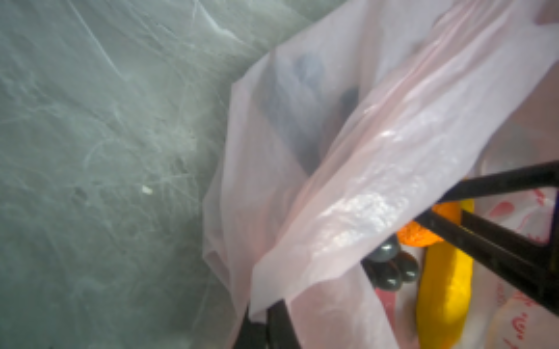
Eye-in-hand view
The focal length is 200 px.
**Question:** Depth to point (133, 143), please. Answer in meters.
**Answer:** Around 0.115 m.

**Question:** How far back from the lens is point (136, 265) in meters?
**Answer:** Around 0.105 m.

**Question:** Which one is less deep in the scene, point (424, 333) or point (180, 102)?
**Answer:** Point (180, 102).

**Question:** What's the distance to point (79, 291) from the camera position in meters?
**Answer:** Around 0.096 m.

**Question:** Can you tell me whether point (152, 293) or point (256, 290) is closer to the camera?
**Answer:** Point (256, 290).

